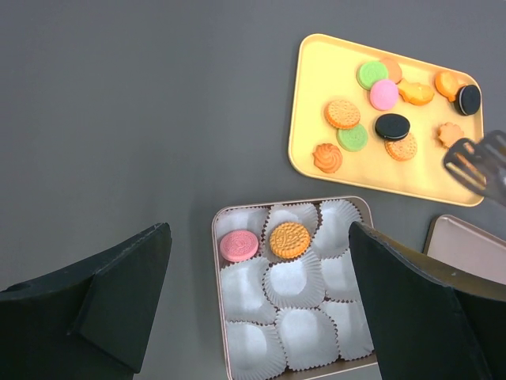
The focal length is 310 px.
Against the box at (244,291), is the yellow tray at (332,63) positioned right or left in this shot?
Right
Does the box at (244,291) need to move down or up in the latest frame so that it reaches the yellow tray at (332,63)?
Up
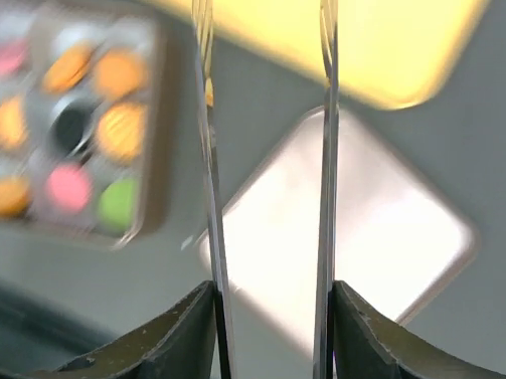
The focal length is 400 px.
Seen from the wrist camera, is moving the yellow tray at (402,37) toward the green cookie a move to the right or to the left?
Left
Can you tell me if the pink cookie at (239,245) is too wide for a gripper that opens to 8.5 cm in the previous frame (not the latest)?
No
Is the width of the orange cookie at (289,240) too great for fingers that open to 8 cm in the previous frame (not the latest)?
No
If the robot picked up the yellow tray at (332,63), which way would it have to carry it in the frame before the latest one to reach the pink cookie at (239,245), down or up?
Down
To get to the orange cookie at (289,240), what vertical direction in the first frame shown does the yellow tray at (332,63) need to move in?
Down
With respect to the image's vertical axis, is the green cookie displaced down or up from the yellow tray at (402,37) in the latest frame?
Down
